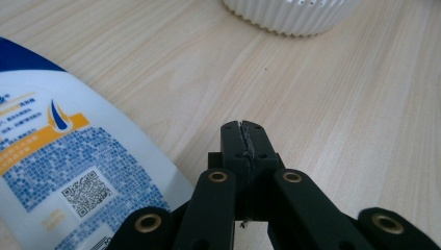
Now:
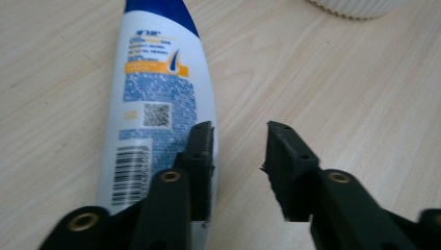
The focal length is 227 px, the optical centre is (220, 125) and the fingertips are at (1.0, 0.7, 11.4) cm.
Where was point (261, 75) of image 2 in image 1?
[180, 126]
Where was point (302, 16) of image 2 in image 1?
[234, 38]
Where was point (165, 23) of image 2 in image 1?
[6, 78]
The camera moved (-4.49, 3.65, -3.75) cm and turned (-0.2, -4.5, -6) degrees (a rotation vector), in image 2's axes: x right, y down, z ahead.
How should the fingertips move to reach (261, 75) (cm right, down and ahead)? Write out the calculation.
Same point in image 1: (180, 126)
Lens distortion: small
Without the rotation = (180, 126) rotated by (0.2, 4.5, 6) degrees = (198, 122)
Shift in x = 198 - 261 = -63 px
Pixels from centre = 198 - 220 = -22 px
Depth = (focal length * move right - pixels from centre * move ahead) / shift = (227 * (-4.49) - (-22) * (-3.75)) / (-63) = (-1019.23 - 82.5) / (-63) = -1101.73 / (-63) = 17.5 cm
Right of the camera = (x - centre x) * depth / focal length = (261 - 220) * 17.5 / 227 = 3.2 cm
Down from the camera = (y - centre y) * depth / focal length = (75 - 125) * 17.5 / 227 = -3.9 cm
Offset = (right, down, depth) - fingertips = (3.2, -3.9, 17.5) - (1.0, 0.7, 11.4) = (2.2, -4.6, 6.1) cm
Between the fingers? no
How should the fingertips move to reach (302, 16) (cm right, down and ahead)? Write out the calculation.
Same point in image 1: (234, 38)
Lens distortion: small
Without the rotation = (234, 38) rotated by (0.2, 4.5, 6) degrees = (261, 39)
Shift in x = 261 - 302 = -41 px
Pixels from centre = 261 - 220 = 41 px
Depth = (focal length * move right - pixels from centre * move ahead) / shift = (227 * (-4.49) - 41 * (-3.75)) / (-41) = (-1019.23 - (-153.75)) / (-41) = -865.48 / (-41) = 21.1 cm
Right of the camera = (x - centre x) * depth / focal length = (302 - 220) * 21.1 / 227 = 7.6 cm
Down from the camera = (y - centre y) * depth / focal length = (16 - 125) * 21.1 / 227 = -10.1 cm
Offset = (right, down, depth) - fingertips = (7.6, -10.1, 21.1) - (1.0, 0.7, 11.4) = (6.6, -10.8, 9.7) cm
Between the fingers? no
